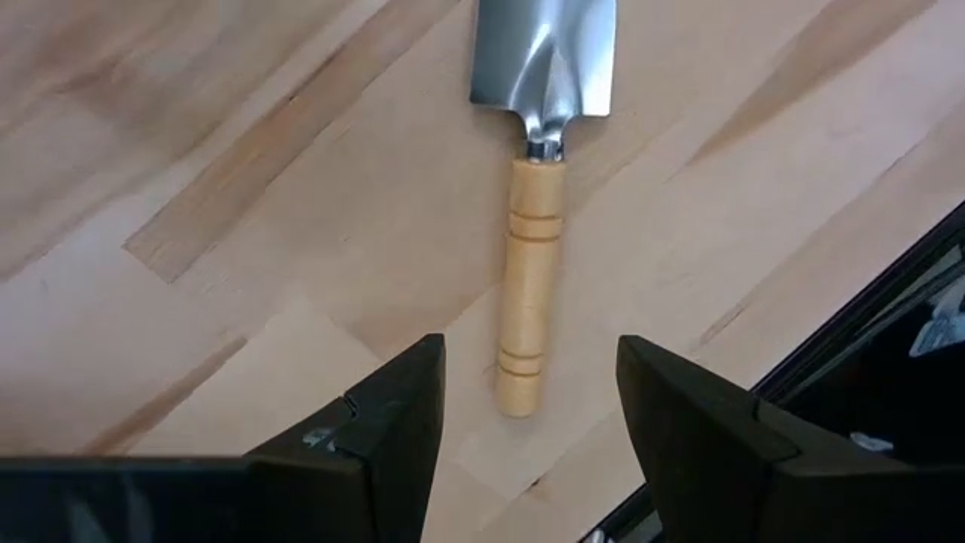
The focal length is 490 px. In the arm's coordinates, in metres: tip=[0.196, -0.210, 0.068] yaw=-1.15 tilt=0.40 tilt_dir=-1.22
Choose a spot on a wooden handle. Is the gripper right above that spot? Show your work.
Wooden handle: at (531, 257)
Spot straight below the gripper: (441, 266)
Error right in the image ≈ 0.027 m
Error up in the image ≈ 0.004 m
Image right, in the arm's axes = (cos(yaw), sin(yaw)) = (cos(-1.15), sin(-1.15)) = (0.408, -0.913)
Image up, in the arm's axes = (-sin(yaw), cos(yaw)) = (0.913, 0.408)
Move = error right × image right + error up × image up = 0.027 × (0.408, -0.913) + 0.004 × (0.913, 0.408) = (0.015, -0.023) m
Goal = tip + move = (0.196, -0.210) + (0.015, -0.023) = (0.211, -0.233) m
Distance to move = √(0.015² + (-0.023)²) = 0.027 m
Lined up (within 0.02 m)? 0.027 ≥ 0.02, so no
